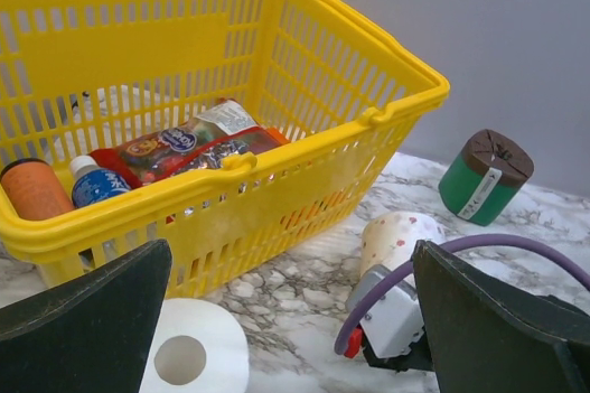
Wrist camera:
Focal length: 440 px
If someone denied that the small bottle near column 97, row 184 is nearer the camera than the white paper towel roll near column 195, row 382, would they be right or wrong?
right
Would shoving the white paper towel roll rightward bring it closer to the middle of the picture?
yes
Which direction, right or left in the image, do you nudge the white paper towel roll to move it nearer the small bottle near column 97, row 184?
left
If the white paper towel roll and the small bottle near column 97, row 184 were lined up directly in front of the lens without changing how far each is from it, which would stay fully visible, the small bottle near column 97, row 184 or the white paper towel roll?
the white paper towel roll
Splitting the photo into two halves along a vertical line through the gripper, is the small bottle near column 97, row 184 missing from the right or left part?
right
